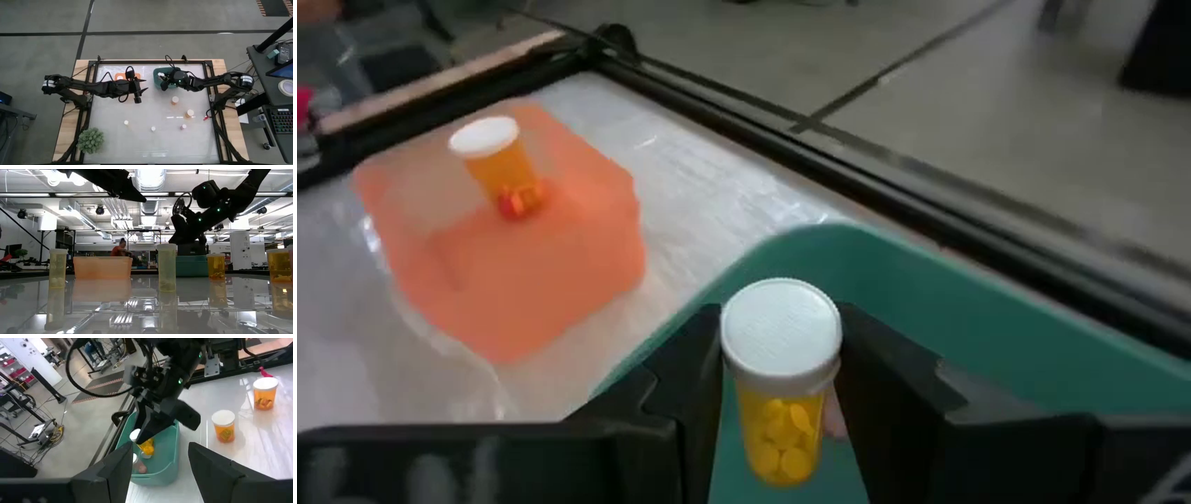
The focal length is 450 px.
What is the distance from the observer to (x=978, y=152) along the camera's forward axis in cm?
165.8

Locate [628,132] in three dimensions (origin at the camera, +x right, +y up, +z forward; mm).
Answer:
(-104, 109, 434)

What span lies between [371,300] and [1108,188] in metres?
1.877

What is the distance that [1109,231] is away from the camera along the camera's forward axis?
1.348m

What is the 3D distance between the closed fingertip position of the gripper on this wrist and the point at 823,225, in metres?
0.085

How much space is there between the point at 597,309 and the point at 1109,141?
2.011 metres

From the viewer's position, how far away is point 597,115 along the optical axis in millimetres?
467

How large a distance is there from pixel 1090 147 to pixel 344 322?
205.2cm

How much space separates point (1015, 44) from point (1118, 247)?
1340 mm

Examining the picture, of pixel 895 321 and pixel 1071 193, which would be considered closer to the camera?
pixel 895 321

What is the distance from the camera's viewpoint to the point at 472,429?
3.6 centimetres

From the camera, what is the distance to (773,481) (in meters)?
0.125

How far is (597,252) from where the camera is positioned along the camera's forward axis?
25.3 centimetres

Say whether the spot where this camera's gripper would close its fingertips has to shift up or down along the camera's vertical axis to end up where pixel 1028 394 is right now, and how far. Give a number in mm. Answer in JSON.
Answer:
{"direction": "down", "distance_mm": 34}

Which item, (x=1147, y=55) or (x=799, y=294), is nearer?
(x=799, y=294)

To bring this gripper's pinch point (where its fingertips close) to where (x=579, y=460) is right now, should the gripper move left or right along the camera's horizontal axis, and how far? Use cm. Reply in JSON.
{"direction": "left", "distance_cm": 2.3}

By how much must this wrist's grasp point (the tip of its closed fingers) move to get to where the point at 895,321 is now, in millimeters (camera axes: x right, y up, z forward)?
(55, -12, 82)

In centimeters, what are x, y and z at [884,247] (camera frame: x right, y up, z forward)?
(5.6, 0.1, 17.5)

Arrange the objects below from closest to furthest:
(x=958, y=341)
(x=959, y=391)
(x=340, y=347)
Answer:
(x=959, y=391) → (x=958, y=341) → (x=340, y=347)

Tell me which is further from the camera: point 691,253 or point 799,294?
point 691,253

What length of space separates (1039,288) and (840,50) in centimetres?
234.7

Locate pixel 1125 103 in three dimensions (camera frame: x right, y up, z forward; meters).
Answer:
(1.516, 0.564, 1.772)

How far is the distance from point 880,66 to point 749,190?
210.3 centimetres

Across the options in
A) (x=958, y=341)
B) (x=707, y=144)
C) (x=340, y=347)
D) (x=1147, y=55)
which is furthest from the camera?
(x=1147, y=55)

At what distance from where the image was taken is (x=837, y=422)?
19.6cm

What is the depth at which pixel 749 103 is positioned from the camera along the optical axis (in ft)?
6.830

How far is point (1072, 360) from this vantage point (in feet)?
0.477
